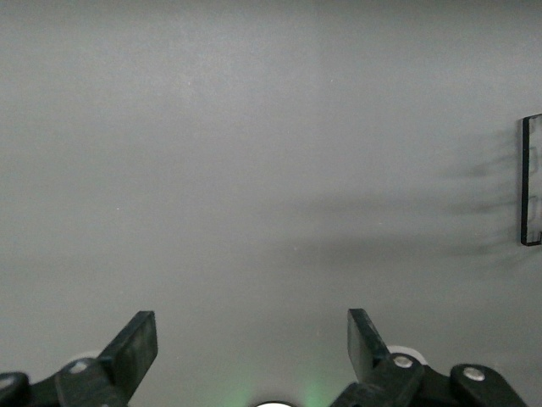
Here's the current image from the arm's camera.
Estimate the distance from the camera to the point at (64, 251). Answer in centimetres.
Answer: 60.6
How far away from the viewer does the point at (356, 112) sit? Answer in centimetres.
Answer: 53.4
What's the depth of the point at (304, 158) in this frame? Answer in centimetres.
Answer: 55.4
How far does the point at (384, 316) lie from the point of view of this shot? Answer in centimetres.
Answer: 62.6
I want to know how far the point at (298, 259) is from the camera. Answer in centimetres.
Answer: 60.0
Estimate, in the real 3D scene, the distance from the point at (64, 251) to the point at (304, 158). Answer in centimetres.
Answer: 47.3
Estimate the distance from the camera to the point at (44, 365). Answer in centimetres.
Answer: 66.9
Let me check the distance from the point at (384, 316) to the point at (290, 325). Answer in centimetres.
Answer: 18.2
